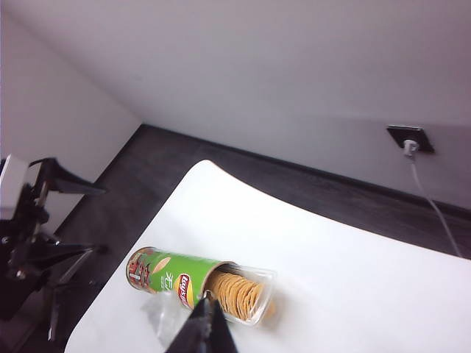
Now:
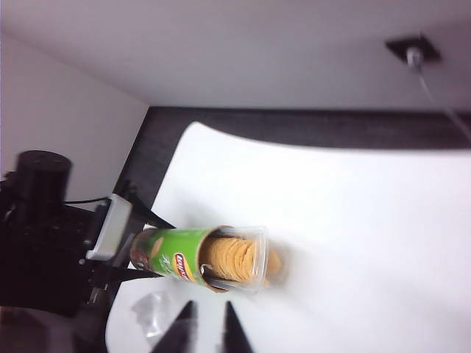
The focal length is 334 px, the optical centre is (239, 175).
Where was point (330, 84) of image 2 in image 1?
[327, 149]
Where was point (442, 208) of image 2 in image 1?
[444, 298]
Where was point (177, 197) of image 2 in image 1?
[174, 226]
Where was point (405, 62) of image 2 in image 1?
[401, 148]
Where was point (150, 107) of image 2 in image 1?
[142, 125]
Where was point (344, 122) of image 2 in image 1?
[330, 185]
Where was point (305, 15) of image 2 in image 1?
[323, 86]
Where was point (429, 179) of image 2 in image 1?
[435, 269]
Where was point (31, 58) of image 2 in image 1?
[39, 50]
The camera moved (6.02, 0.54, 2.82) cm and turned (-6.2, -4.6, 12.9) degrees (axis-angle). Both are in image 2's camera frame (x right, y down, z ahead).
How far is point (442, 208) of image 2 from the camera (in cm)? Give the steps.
Same point in image 1: (444, 298)
Lens distortion: small
Corrected for the turn = (444, 298) rotated by (6.2, 4.6, -12.9) degrees = (496, 212)
Parallax in x = 496 - 442 = 54 px
Pixels from centre = 496 - 239 = 257 px
Depth = (focal length * move right - pixels from centre * move ahead) / parallax = (334 * 6.02 - 257 * 2.82) / 54 = (2010.68 - 724.74) / 54 = 1285.94 / 54 = 23.8 cm
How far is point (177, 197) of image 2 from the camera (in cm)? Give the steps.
Same point in image 1: (174, 226)
Lens distortion: small
Corrected for the turn = (174, 226) rotated by (6.2, 4.6, -12.9) degrees = (211, 199)
Parallax in x = 211 - 177 = 34 px
Pixels from centre = 211 - 239 = -28 px
Depth = (focal length * move right - pixels from centre * move ahead) / parallax = (334 * 6.02 - (-28) * 2.82) / 34 = (2010.68 - (-78.96)) / 34 = 2089.64 / 34 = 61.5 cm
